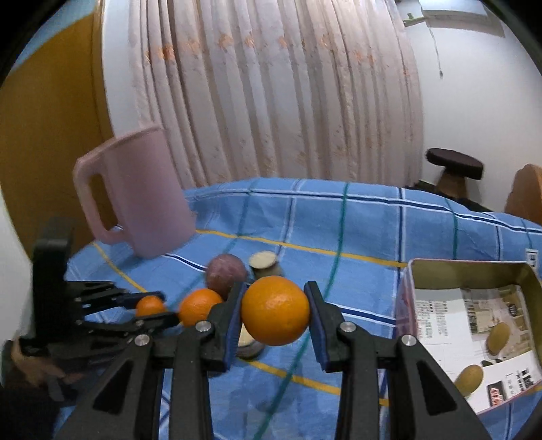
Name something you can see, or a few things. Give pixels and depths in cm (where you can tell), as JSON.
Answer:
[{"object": "dark stool", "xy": [454, 164]}, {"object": "open cardboard box", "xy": [457, 274]}, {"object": "tall pink pitcher", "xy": [146, 196], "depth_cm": 28.0}]

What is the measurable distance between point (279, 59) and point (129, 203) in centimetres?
107.0

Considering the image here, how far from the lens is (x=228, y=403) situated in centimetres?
12.2

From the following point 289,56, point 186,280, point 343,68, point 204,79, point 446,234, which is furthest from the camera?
point 343,68

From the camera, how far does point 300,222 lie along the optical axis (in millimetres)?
289

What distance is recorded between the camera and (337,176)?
4.173ft

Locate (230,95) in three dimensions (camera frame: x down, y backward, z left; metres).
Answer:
(-0.638, -0.798, 0.200)

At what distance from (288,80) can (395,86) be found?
3.769ft

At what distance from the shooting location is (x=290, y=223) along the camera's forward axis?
296 millimetres

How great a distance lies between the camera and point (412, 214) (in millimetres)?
216

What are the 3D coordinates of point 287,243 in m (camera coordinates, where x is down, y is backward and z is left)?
(0.015, -0.281, -0.019)

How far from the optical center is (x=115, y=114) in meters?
0.63

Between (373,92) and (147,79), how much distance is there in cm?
147.5

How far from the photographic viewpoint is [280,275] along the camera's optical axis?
0.24 m

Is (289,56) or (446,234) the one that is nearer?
(446,234)

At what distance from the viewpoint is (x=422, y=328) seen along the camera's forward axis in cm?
14.3

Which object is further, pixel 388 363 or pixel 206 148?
pixel 206 148

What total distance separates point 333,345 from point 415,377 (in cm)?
3.5
